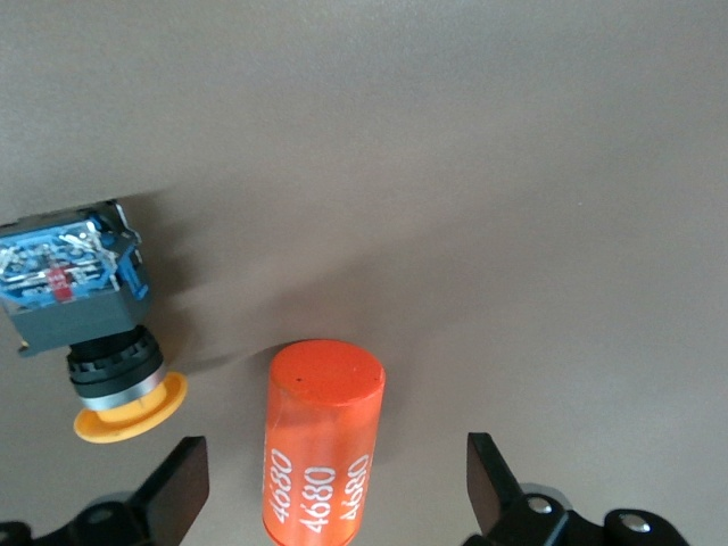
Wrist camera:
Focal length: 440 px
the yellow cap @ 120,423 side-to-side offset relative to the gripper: 3 inches left
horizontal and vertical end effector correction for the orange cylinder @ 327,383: 0 inches left, then 1 inch up
